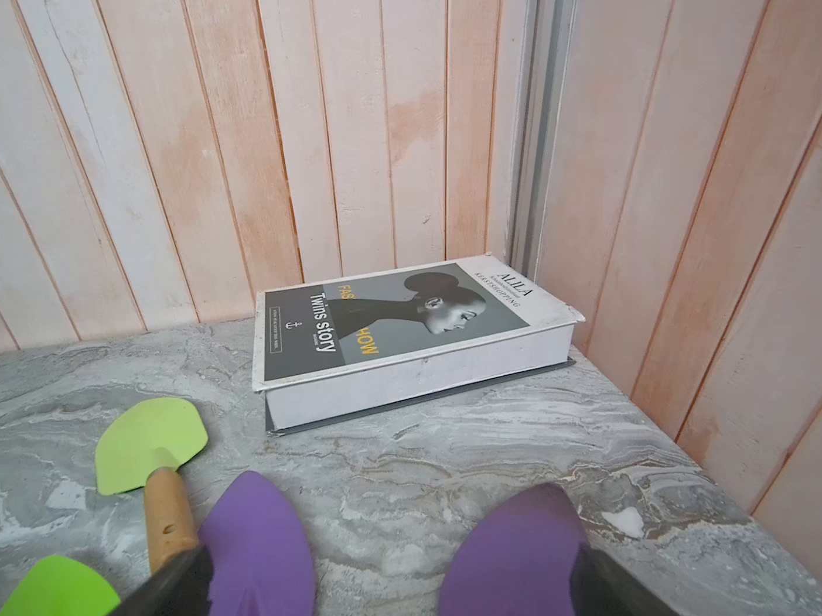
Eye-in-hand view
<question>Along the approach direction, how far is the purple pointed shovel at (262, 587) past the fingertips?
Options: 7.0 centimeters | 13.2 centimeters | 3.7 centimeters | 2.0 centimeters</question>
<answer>7.0 centimeters</answer>
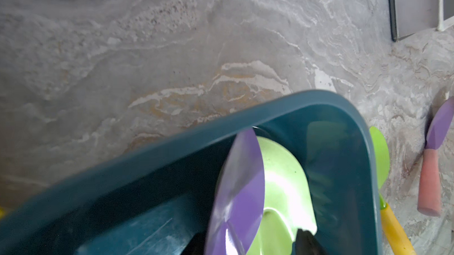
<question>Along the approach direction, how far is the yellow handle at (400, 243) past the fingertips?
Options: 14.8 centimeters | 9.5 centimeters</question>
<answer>9.5 centimeters</answer>
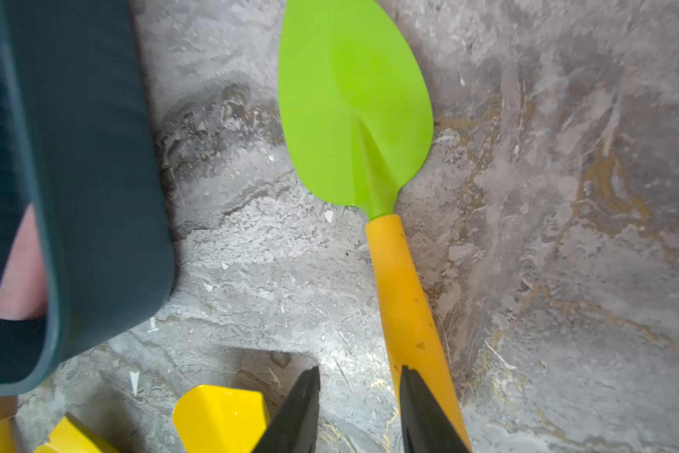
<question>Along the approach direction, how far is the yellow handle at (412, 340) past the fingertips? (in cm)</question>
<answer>1.5 centimeters</answer>
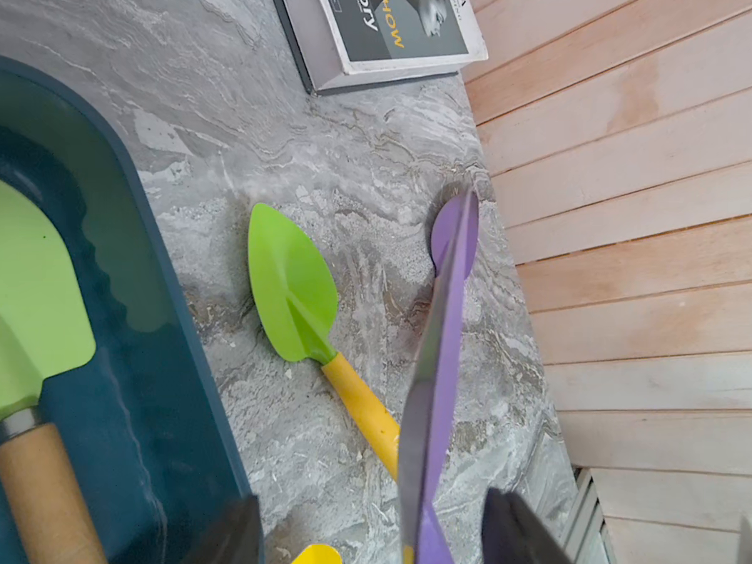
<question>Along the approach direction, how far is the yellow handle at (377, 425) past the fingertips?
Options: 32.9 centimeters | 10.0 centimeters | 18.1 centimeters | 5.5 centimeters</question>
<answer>18.1 centimeters</answer>
